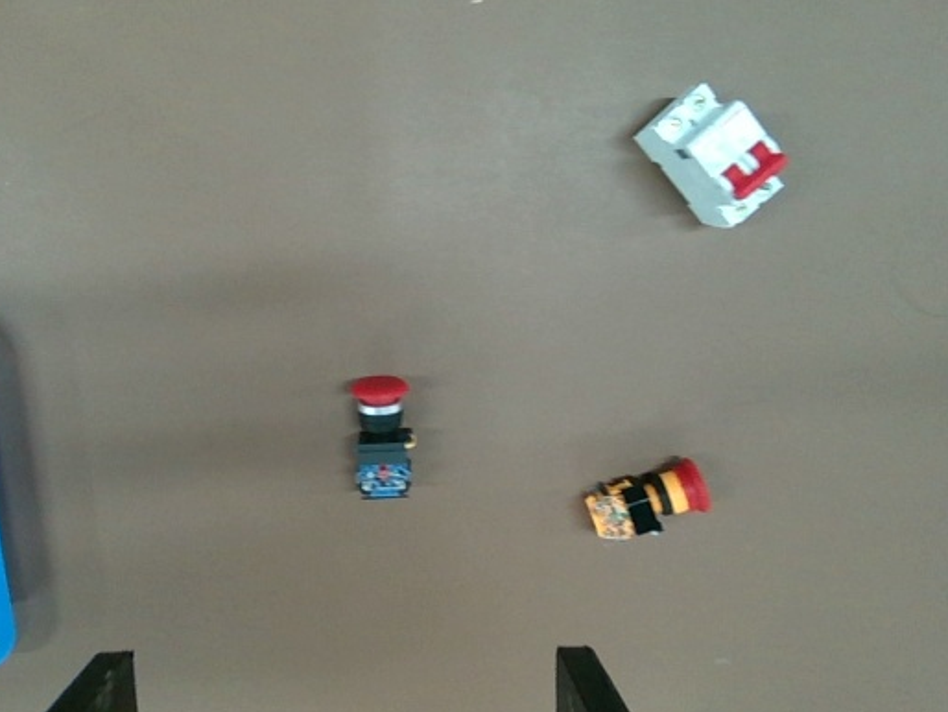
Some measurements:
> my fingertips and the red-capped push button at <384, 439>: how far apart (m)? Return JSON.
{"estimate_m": 0.311}
